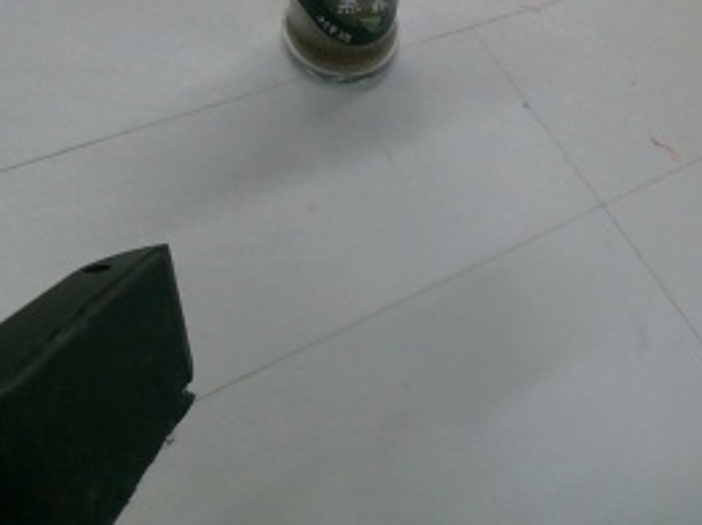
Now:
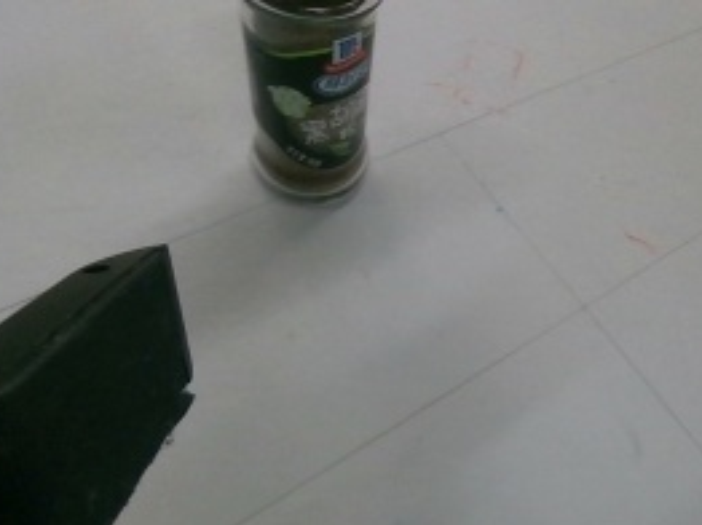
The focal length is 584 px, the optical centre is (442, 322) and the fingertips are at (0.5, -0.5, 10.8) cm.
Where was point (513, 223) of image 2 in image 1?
[538, 120]
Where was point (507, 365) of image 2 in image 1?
[522, 253]
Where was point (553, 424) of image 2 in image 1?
[562, 311]
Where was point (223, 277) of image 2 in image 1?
[250, 147]
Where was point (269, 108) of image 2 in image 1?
out of view
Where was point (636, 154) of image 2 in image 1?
[670, 62]
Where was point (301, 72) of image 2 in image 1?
out of view
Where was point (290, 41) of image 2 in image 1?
out of view
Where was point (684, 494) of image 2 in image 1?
[683, 386]
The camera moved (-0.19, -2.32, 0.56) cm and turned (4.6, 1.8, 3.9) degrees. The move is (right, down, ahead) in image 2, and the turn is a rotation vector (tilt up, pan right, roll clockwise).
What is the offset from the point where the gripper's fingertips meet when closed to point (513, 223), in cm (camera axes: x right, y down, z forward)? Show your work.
Match in image 1: (538, 120)
Lens distortion: small
Corrected for the turn = (538, 120) rotated by (-4.6, -1.8, -3.9) degrees = (505, 167)
Shift in y = 167 - 223 = -56 px
Pixels from centre = 167 - 322 = -155 px
Depth = (focal length · move down - pixels from centre · move ahead) / shift = (584 · (-2.32) - (-155) · 0.56) / (-56) = (-1354.88 - (-86.8)) / (-56) = -1268.08 / (-56) = 22.6 cm
Right of the camera = (x - centre x) · depth / focal length = (513 - 442) · 22.6 / 584 = 2.7 cm
Down from the camera = (y - centre y) · depth / focal length = (223 - 322) · 22.6 / 584 = -3.8 cm
From the fingertips = (right, down, depth) - fingertips = (2.7, -3.8, 22.6) - (0.5, -0.5, 10.8) = (2.2, -3.3, 11.8) cm
Between the fingers? no
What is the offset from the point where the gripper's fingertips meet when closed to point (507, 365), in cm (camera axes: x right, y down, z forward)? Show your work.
Match in image 1: (522, 253)
Lens distortion: small
Corrected for the turn = (522, 253) rotated by (-4.6, -1.8, -3.9) degrees = (500, 296)
Shift in y = 296 - 365 = -69 px
Pixels from centre = 296 - 322 = -26 px
Depth = (focal length · move down - pixels from centre · move ahead) / shift = (584 · (-2.32) - (-26) · 0.56) / (-69) = (-1354.88 - (-14.56)) / (-69) = -1340.32 / (-69) = 19.4 cm
Right of the camera = (x - centre x) · depth / focal length = (507 - 442) · 19.4 / 584 = 2.2 cm
Down from the camera = (y - centre y) · depth / focal length = (365 - 322) · 19.4 / 584 = 1.4 cm
From the fingertips = (right, down, depth) - fingertips = (2.2, 1.4, 19.4) - (0.5, -0.5, 10.8) = (1.7, 1.9, 8.6) cm
Between the fingers? no
